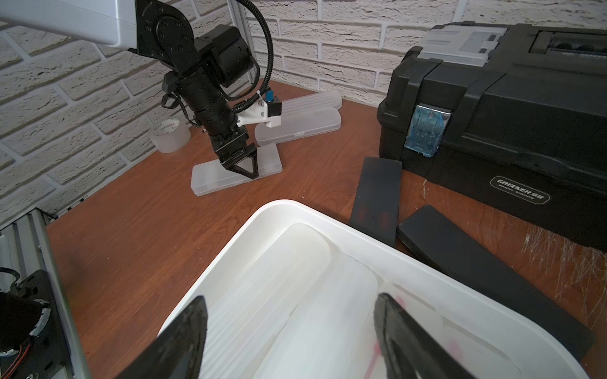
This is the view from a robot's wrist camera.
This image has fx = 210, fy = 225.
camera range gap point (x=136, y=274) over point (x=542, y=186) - 10.6 cm
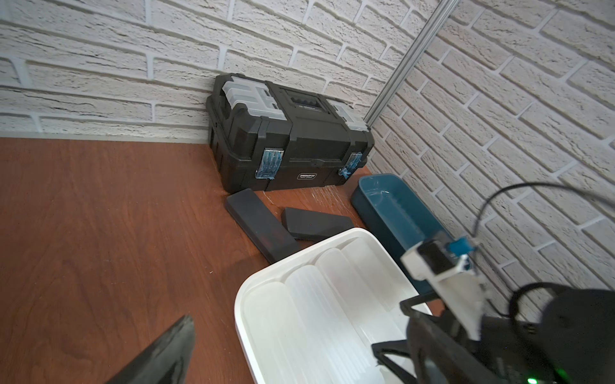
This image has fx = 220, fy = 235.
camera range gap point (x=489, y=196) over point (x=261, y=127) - 21.6 cm
